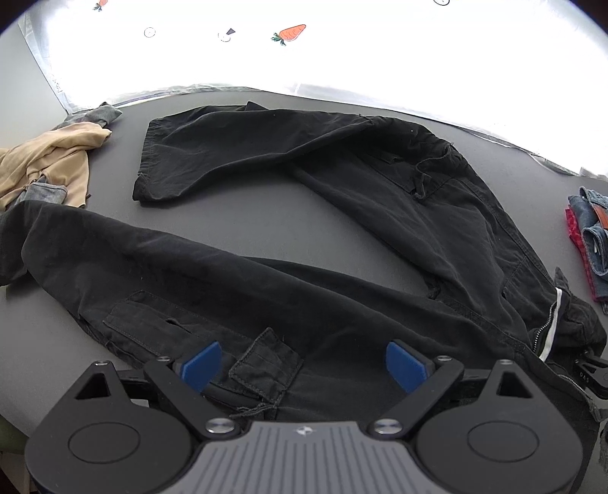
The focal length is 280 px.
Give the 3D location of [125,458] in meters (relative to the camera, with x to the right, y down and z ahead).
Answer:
(-0.039, 0.039, 0.043)

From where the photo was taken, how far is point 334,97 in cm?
49.5

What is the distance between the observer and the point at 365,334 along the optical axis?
24.3cm

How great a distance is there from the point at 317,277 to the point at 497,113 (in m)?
0.52

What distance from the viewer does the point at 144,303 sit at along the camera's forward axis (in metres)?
0.26

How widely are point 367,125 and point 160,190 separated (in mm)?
308

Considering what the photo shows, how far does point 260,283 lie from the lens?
0.817 feet

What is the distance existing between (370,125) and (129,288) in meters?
0.37

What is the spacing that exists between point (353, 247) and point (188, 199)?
0.23m

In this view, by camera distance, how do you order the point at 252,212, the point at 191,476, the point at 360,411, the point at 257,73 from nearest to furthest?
1. the point at 191,476
2. the point at 360,411
3. the point at 252,212
4. the point at 257,73

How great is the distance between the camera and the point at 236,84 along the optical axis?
1.657ft

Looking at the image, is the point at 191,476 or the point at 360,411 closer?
the point at 191,476

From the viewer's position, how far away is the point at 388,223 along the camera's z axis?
12.32 inches

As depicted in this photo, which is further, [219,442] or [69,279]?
[69,279]

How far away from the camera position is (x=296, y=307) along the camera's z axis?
0.814 ft

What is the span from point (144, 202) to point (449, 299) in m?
0.42

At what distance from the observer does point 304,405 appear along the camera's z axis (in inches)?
9.18

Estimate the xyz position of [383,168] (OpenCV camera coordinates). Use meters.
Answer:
(0.115, -0.153, 0.376)

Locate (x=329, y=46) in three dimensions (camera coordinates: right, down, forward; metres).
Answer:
(0.045, -0.401, 0.378)

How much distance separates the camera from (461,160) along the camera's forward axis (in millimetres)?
368

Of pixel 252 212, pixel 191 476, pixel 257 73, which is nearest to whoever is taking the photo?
pixel 191 476

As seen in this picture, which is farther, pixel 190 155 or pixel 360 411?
pixel 190 155

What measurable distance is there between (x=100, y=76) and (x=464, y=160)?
864mm
